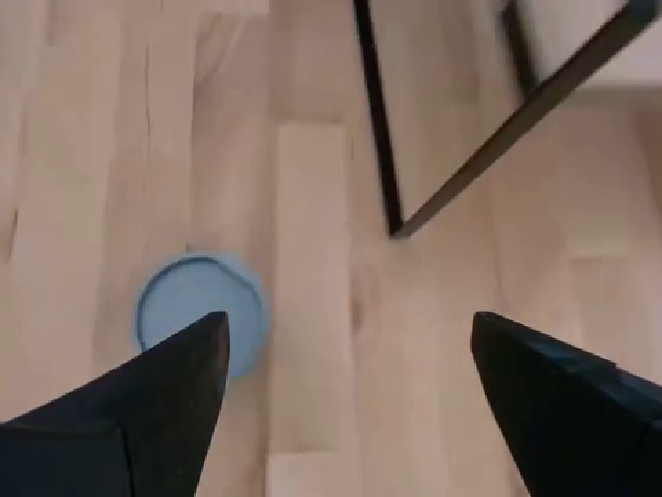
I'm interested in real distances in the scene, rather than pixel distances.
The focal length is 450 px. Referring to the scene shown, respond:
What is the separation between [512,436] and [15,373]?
23.2 centimetres

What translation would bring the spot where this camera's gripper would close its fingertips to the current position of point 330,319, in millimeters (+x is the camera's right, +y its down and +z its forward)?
(-7, 19, 135)

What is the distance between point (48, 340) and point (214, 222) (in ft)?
0.338

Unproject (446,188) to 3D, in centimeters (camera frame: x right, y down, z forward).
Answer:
(4.9, -2.6, 19.4)

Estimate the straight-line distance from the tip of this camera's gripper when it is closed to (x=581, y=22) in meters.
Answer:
0.111

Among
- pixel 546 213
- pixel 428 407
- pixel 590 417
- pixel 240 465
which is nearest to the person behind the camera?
pixel 590 417

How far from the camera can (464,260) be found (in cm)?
26.4

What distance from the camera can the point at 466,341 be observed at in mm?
252

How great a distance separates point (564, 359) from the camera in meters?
0.079

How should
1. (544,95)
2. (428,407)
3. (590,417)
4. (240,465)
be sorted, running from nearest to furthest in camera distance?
(590,417), (544,95), (240,465), (428,407)

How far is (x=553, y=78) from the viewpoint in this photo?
0.120 m

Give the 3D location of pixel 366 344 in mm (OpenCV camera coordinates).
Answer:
(19, 52, 244)

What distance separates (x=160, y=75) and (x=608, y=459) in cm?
28.1

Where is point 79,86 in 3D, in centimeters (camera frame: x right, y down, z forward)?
(-14.8, -9.5, 25.7)

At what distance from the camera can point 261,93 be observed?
0.894ft

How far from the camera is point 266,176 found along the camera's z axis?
0.851ft

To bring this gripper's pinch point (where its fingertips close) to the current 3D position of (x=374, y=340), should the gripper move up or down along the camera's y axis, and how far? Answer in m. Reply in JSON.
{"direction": "down", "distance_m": 0.031}

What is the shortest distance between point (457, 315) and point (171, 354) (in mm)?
203

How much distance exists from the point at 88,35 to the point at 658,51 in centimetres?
28.6

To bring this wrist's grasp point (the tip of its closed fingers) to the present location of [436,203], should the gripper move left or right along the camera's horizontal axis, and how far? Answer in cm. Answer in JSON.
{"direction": "right", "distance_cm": 4.2}

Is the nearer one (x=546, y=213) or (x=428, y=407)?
(x=428, y=407)

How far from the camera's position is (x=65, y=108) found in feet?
0.828

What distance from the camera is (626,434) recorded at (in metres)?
0.063

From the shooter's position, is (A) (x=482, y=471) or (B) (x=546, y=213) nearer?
(A) (x=482, y=471)

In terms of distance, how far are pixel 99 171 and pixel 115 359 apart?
10.4 cm

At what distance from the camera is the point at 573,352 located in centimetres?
8.3
